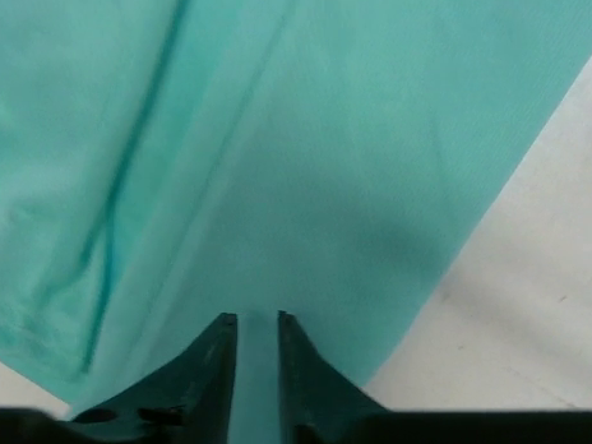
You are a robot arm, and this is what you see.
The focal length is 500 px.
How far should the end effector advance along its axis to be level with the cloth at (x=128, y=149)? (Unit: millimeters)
Around 49 mm
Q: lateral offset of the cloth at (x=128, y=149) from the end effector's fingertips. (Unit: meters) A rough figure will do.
Left by 0.04 m
